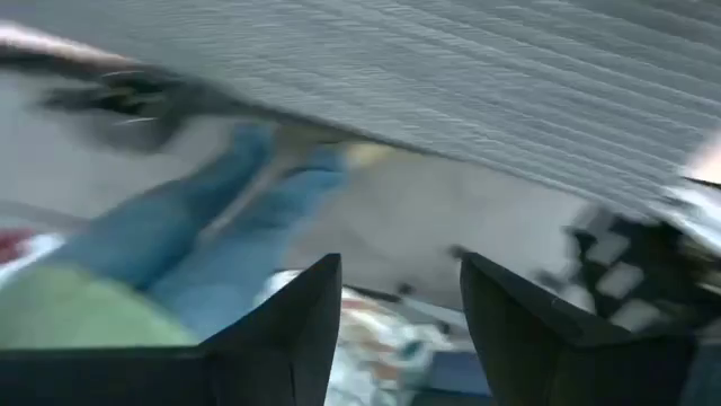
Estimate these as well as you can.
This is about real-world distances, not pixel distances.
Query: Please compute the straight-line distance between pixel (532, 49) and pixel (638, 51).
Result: ~2.0 inches
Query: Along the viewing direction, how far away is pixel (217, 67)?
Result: ~9.5 inches
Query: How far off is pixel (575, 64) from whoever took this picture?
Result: ~7.5 inches
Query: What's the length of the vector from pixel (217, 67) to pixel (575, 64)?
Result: ~8.5 inches
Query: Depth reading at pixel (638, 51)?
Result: ~7.1 inches
